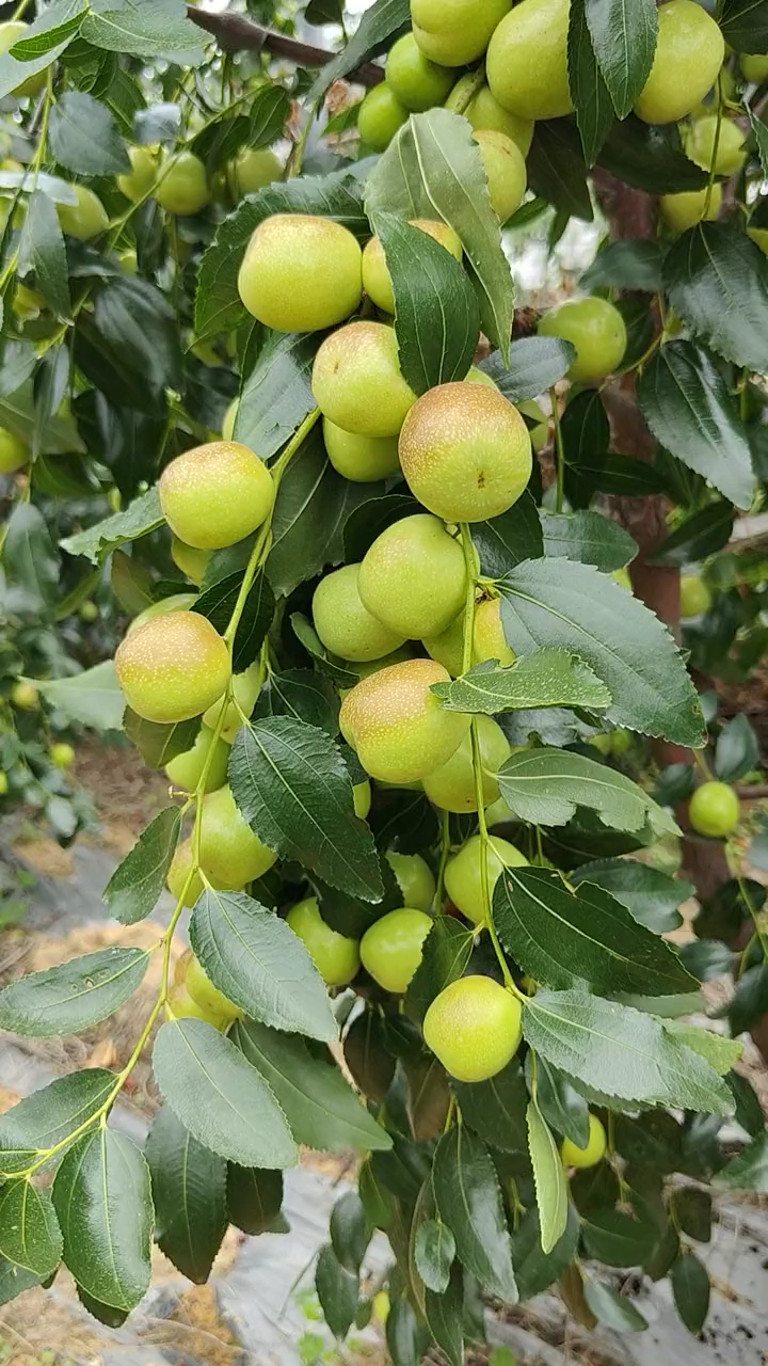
the yellowing jujube fruit at (465, 453) distance from lens (cm) = 26.1
the yellowing jujube fruit at (465, 453) to the green leaf at (453, 199) dist (cm) = 7.5
nearer item, the spot at (282, 400) vs the spot at (90, 140) = spot at (282, 400)
estimated depth of the green leaf at (453, 199) (cm) = 29.3
the spot at (536, 886) camera distance (cm) = 31.6
camera-to-spot at (556, 1034) distance (cm) = 28.6
